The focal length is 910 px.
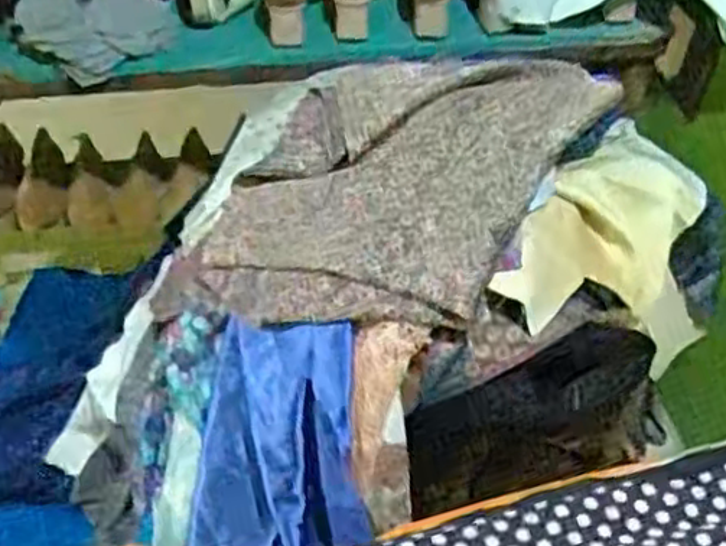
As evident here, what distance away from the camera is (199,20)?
1.342 meters

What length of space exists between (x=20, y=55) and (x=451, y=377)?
74.1 centimetres

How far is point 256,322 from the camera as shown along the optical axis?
102.3cm

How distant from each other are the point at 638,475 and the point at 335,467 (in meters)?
0.402

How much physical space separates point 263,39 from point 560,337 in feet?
2.206

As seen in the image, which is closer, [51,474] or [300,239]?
[300,239]

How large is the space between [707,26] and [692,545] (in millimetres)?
929

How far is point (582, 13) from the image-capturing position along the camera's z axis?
1304 millimetres

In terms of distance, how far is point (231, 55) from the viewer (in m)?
1.336

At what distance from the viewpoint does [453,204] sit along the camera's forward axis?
0.972m

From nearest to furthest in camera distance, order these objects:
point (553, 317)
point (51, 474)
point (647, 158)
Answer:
point (553, 317) → point (647, 158) → point (51, 474)

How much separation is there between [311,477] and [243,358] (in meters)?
0.157

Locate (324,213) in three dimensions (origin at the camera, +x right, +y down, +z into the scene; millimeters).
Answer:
(-43, -67, 1022)

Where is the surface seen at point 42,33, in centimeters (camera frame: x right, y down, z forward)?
(-42.6, -31.9, 123.8)

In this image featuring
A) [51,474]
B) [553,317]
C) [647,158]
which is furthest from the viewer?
[51,474]

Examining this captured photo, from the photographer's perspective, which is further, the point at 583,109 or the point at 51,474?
the point at 51,474

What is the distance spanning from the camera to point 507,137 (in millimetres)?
1001

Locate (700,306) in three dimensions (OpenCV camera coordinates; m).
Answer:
(0.465, 0.047, 1.231)

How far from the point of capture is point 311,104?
117.9 cm

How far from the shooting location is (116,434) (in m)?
1.434

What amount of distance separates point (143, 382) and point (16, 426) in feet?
1.254

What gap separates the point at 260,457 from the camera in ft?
3.481
